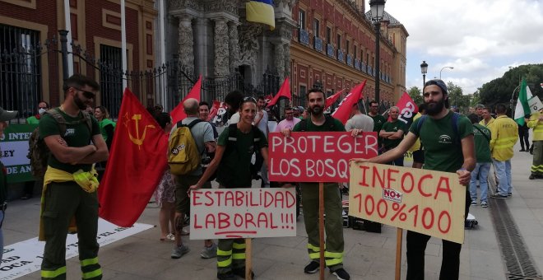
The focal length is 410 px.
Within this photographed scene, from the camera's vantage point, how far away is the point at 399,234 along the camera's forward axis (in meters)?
3.17

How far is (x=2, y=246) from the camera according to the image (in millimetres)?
2990

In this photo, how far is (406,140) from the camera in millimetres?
3549

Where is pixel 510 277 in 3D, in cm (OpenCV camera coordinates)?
(238, 136, 403)

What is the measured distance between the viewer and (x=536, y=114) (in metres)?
10.6

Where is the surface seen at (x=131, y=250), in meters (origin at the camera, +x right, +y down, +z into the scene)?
(-1.66, 1.31, 4.80)

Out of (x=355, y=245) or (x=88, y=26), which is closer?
(x=355, y=245)

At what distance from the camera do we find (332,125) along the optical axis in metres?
4.03

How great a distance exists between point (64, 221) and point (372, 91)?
45266 mm

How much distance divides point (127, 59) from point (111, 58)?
541mm

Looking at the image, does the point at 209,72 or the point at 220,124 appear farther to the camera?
the point at 209,72

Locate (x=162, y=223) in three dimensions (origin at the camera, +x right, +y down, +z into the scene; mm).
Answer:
(-1389, 1064, 5160)

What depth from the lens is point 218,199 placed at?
3723 millimetres

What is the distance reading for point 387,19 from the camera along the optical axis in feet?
188

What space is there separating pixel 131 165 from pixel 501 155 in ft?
22.6

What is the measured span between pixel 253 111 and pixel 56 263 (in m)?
2.06

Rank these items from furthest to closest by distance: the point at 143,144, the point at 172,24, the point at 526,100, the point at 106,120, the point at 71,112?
1. the point at 172,24
2. the point at 526,100
3. the point at 106,120
4. the point at 143,144
5. the point at 71,112

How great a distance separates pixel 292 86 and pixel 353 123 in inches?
700

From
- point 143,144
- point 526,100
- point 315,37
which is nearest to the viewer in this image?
point 143,144

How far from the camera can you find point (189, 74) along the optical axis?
13.9m

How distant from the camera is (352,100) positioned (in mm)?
6312

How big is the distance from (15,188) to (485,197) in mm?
8393
